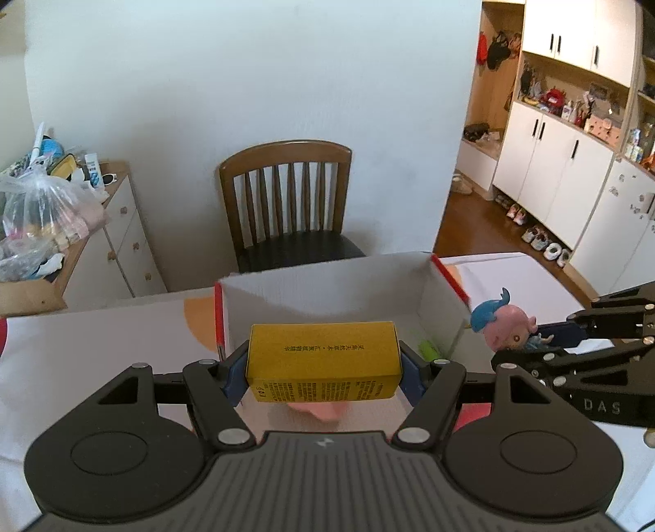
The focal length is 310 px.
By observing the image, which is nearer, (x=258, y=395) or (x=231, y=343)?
(x=258, y=395)

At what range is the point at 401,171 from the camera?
1143 millimetres

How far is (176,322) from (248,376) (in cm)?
34.4

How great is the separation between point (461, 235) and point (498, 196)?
2.662ft

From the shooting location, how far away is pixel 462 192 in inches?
98.58

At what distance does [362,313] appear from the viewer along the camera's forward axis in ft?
1.379

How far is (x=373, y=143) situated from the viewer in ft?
3.400

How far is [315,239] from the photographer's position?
1149mm

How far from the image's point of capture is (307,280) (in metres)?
0.363

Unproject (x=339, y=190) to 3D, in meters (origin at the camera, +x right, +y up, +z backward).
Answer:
(0.054, 0.300, -1.075)

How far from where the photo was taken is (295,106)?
2.864ft

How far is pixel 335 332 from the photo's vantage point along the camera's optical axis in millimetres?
133

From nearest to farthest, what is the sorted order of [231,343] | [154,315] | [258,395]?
[258,395] → [231,343] → [154,315]

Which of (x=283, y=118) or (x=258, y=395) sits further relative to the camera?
(x=283, y=118)

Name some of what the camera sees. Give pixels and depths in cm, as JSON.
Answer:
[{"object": "carton", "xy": [324, 360], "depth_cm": 12.3}]

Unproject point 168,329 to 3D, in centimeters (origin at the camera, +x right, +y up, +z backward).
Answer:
(-22.3, -8.0, -39.4)

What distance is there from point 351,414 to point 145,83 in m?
0.992

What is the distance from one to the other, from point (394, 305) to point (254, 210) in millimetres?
760
